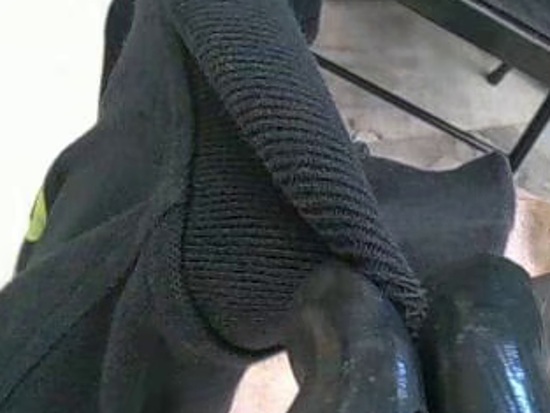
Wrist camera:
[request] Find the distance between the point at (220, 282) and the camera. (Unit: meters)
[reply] About 0.114 m from the camera.
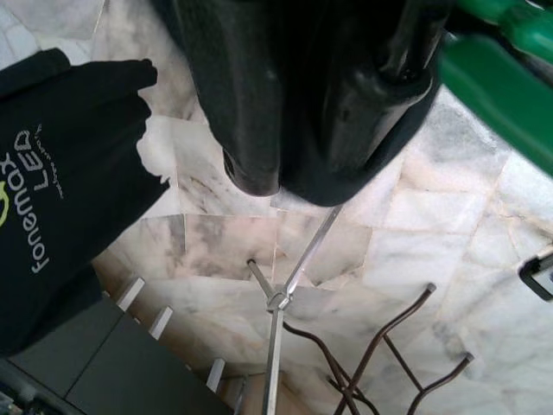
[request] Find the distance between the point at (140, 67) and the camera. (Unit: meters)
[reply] About 0.793 m from the camera.
